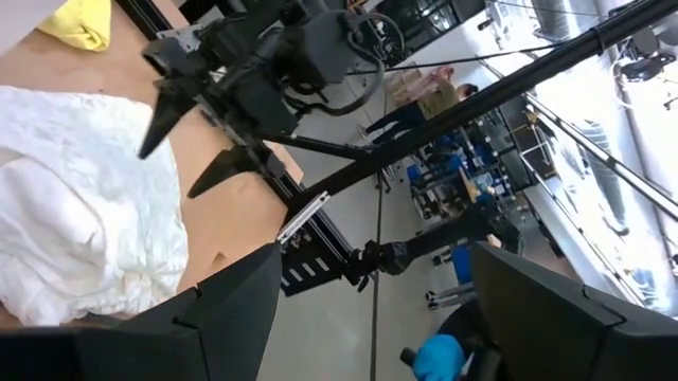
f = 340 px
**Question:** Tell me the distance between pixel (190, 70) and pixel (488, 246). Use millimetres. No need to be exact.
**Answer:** Roughly 307 mm

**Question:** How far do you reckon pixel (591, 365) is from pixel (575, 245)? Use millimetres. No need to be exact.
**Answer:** Roughly 5815 mm

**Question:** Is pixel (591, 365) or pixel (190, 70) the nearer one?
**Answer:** Pixel (591, 365)

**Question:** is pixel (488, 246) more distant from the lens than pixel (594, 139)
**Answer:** No

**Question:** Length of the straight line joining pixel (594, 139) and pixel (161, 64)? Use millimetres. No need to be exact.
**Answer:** Roughly 4953 mm

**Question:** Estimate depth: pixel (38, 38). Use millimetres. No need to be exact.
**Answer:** Roughly 461 mm

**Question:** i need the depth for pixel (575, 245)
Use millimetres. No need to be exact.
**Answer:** Roughly 4816 mm

